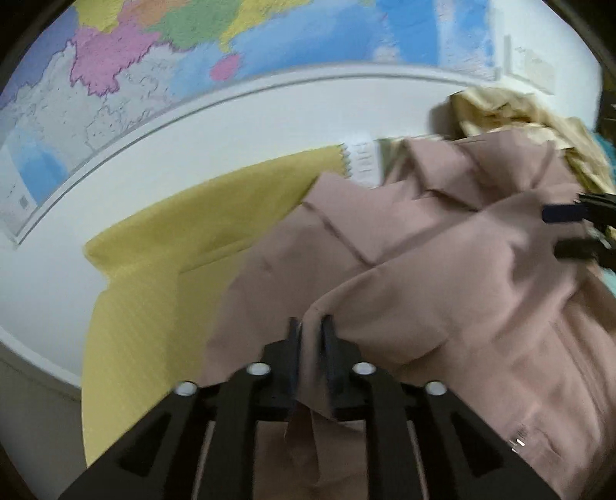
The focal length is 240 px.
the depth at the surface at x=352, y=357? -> Approximately 0.089 meters.
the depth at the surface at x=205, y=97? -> Approximately 0.185 meters.
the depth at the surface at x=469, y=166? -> Approximately 0.231 meters.
